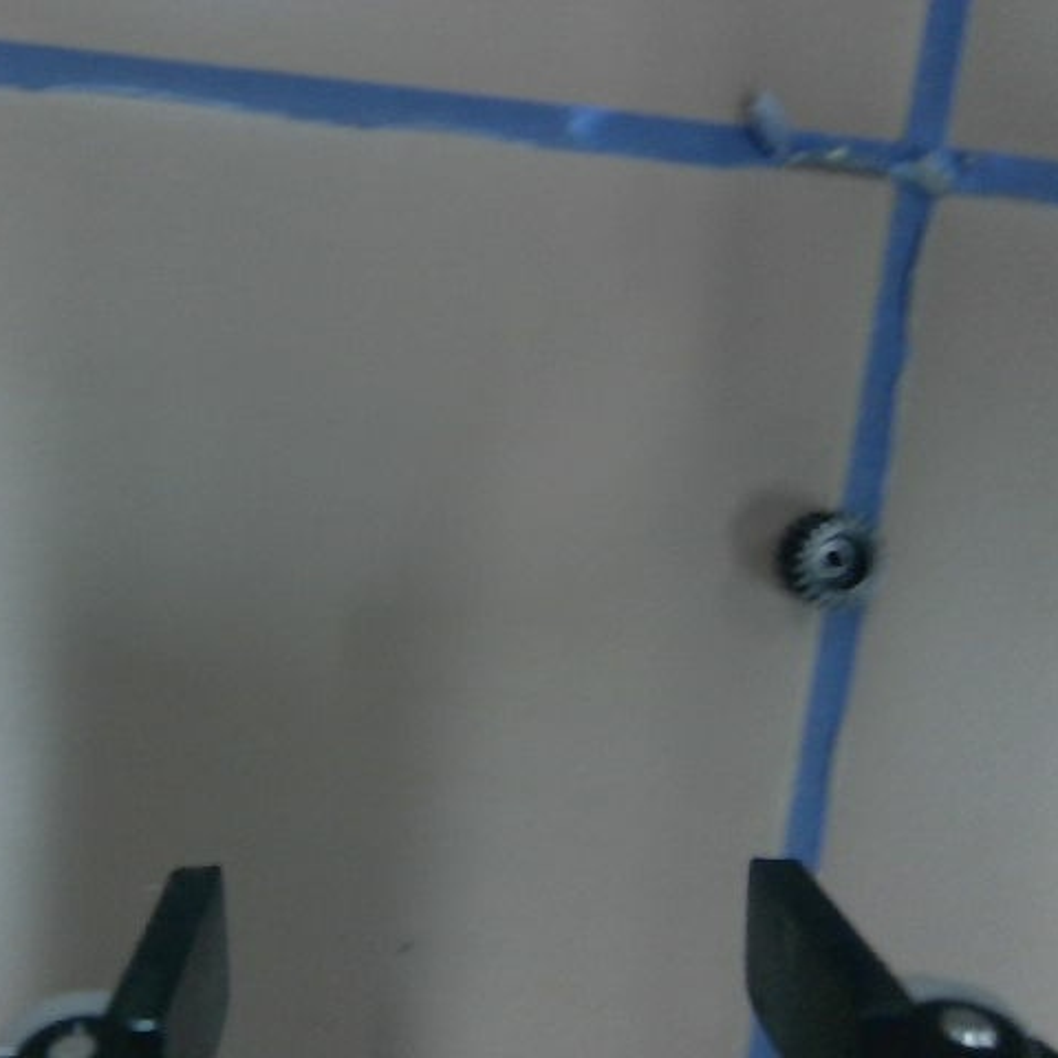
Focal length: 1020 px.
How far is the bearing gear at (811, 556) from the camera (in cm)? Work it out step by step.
Actual size ~ 2.4 cm
Opposite edges: (774, 556), (876, 556)
Size in the image = 876 - 774 = 102 px
Depth = focal length * actual size / size in the image = 1020 * 2.4 / 102 = 24.0 cm
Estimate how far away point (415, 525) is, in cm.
24.0
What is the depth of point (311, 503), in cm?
23.8
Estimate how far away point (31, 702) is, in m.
0.24
